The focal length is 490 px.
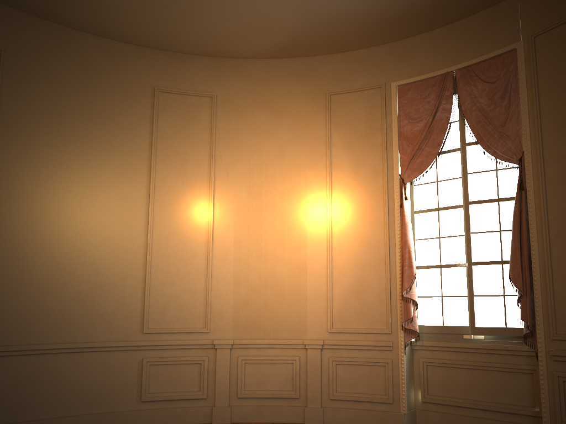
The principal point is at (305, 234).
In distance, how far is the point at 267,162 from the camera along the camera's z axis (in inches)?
229

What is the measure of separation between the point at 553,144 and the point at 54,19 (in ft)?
16.9

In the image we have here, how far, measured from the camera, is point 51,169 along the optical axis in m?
5.06

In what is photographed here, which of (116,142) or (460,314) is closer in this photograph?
(460,314)

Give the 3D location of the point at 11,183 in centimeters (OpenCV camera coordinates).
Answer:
(-288, -51, 480)

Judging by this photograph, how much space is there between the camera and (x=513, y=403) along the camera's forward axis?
4.62 meters

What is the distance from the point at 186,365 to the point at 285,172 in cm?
245

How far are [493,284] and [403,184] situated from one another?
1411 mm

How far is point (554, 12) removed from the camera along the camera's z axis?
14.6 feet

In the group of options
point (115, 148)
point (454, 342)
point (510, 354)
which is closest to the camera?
point (510, 354)

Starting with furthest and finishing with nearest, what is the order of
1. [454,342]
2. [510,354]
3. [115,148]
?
[115,148], [454,342], [510,354]

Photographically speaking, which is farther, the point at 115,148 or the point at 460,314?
the point at 115,148

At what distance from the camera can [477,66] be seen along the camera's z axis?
5.02 metres

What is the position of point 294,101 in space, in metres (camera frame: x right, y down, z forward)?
(-0.13, -1.60, 5.89)

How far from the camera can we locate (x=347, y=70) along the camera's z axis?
5.80m

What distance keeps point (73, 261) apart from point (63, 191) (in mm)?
739

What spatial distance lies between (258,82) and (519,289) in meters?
3.76

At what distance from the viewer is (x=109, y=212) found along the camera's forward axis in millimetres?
5320

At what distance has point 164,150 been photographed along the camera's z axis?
5649 mm

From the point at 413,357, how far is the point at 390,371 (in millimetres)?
362

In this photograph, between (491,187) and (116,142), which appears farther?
(116,142)

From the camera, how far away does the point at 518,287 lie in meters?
4.39

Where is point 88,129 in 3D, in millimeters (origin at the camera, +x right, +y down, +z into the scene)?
(-2358, -1142, 5315)
